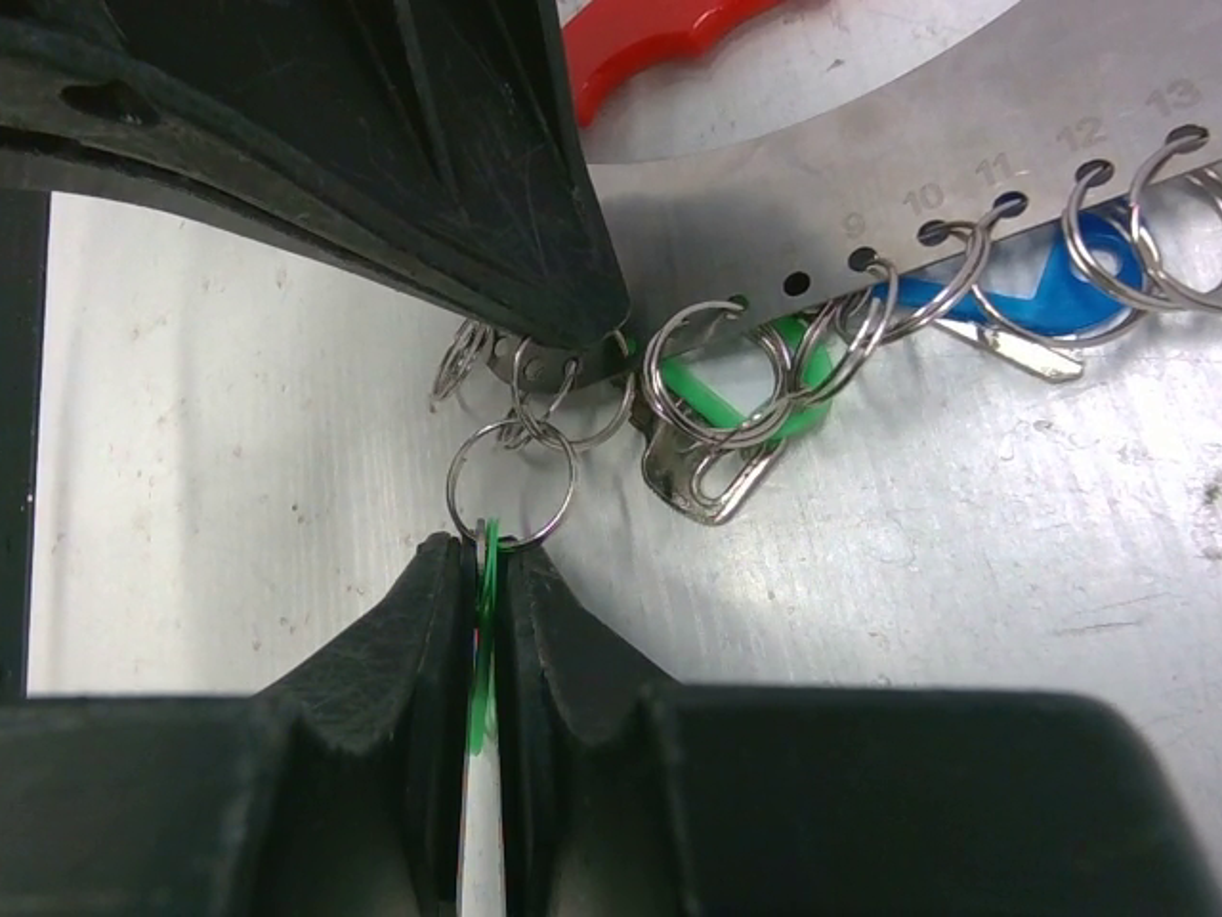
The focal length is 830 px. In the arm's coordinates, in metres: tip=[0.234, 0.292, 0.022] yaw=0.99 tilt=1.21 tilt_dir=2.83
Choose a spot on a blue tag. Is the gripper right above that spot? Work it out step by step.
Blue tag: pixel (1064, 306)
Where the gripper would land: (527, 566)
Error right in the image ≈ 0.092 m
Error up in the image ≈ 0.031 m
Image right, in the arm's axes = (cos(yaw), sin(yaw)) = (cos(0.99), sin(0.99)) = (0.549, 0.836)
Image up, in the arm's axes = (-sin(yaw), cos(yaw)) = (-0.836, 0.549)
Move = error right × image right + error up × image up = 0.092 × (0.549, 0.836) + 0.031 × (-0.836, 0.549) = (0.025, 0.094) m
New position = tip + move = (0.234, 0.292) + (0.025, 0.094) = (0.259, 0.386) m
Length of the move = √(0.025² + 0.094²) = 0.097 m
Lined up (within 0.02 m)? 0.097 ≥ 0.02, so no
